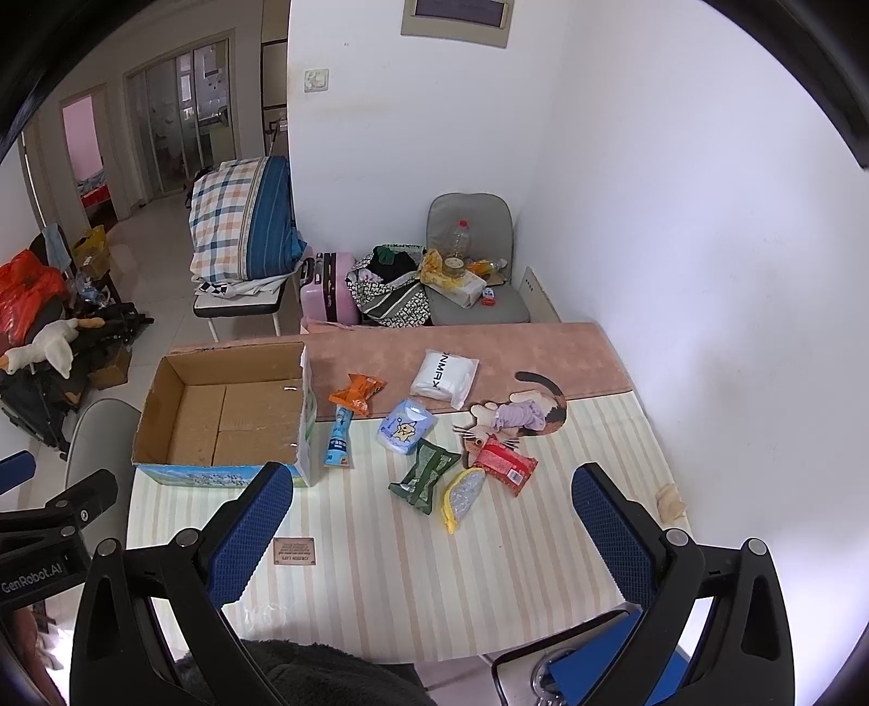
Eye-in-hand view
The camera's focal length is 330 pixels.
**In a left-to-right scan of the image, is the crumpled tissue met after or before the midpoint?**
after

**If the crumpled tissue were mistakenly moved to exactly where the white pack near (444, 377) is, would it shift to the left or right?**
left

